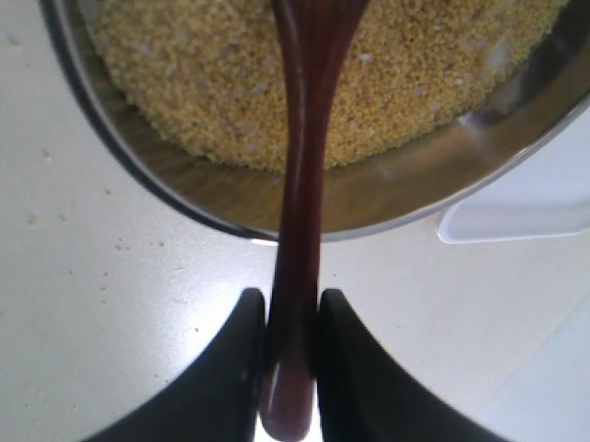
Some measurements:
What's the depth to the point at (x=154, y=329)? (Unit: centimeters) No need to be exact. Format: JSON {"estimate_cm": 24}
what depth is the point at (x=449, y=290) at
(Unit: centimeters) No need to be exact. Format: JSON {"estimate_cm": 37}
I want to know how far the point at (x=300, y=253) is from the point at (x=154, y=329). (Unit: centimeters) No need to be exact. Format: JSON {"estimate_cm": 17}
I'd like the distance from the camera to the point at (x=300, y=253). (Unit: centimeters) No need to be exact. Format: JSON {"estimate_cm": 10}
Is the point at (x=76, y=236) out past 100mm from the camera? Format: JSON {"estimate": true}
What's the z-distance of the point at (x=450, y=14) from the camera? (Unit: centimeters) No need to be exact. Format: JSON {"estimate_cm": 12}
